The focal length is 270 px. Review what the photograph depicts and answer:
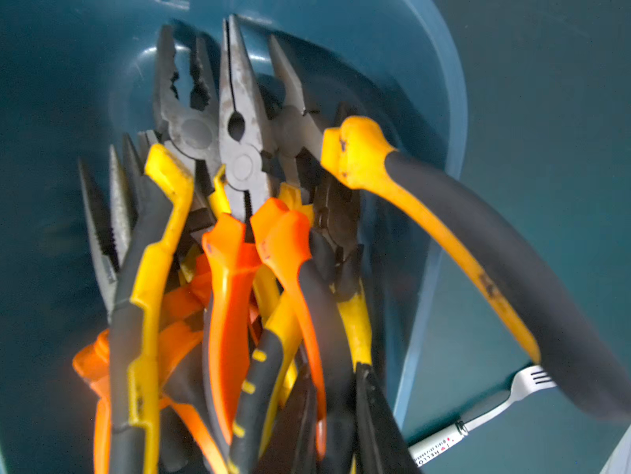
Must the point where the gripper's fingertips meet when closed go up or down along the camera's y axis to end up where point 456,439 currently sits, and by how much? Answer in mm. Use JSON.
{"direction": "down", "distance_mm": 93}

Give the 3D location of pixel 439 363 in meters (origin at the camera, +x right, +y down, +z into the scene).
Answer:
(0.090, 0.085, 0.189)

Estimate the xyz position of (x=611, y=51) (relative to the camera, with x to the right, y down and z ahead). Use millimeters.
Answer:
(167, -98, 138)

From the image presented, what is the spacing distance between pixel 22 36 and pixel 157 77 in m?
0.038

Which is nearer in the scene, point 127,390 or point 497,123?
point 127,390

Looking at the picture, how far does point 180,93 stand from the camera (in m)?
0.126

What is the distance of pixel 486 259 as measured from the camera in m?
0.059

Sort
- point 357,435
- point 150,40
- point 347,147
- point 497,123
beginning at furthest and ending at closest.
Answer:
point 497,123
point 150,40
point 347,147
point 357,435

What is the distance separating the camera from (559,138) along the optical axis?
149mm

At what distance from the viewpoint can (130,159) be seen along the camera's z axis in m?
0.113

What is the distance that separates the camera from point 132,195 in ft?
0.369

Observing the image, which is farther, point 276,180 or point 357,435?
point 276,180

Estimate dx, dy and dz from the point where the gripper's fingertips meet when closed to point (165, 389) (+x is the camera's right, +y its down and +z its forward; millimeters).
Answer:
(-64, 2, 5)

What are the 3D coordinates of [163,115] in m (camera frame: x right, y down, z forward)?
(-0.060, -0.045, 0.107)

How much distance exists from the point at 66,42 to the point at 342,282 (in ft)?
0.443

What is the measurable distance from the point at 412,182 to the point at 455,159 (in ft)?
0.087

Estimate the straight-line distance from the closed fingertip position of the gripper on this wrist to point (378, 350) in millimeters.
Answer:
35

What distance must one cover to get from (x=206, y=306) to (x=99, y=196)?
0.214 ft

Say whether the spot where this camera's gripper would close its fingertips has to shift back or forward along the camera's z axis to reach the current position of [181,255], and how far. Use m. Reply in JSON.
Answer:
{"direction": "forward", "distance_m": 0.021}

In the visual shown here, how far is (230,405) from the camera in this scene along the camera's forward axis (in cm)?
9.2

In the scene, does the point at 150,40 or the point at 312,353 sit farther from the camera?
the point at 150,40

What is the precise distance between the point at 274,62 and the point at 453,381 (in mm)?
221

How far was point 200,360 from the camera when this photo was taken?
10.2cm

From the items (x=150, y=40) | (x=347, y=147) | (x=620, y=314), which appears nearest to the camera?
(x=347, y=147)

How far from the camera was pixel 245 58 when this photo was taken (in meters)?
0.101

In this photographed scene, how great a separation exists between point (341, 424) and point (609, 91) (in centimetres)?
21.9

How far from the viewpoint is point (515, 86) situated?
14.2 cm
